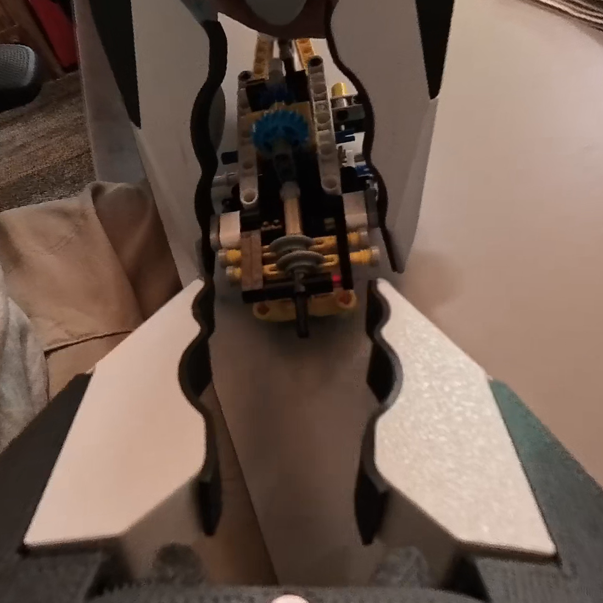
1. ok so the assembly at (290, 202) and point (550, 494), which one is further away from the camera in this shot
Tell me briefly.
The more distant is the assembly at (290, 202).
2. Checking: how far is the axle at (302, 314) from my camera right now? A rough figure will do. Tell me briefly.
The axle at (302, 314) sits about 16 centimetres away.
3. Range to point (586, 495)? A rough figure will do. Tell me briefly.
The depth is 7 centimetres.
